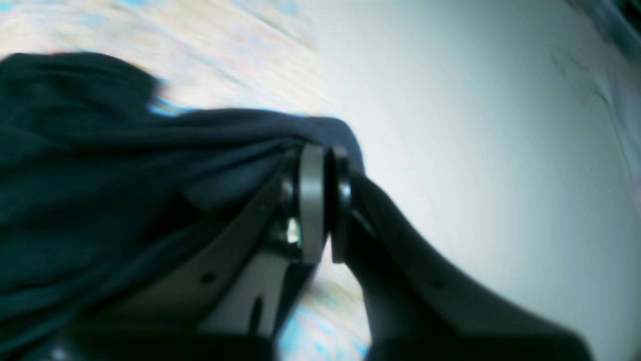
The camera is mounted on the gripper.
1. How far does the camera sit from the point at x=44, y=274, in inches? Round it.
about 8 in
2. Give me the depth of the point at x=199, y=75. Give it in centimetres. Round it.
about 31 cm
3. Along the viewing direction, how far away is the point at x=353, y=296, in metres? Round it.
about 0.26 m
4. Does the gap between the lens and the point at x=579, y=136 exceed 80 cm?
no
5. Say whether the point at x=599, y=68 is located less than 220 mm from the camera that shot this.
no
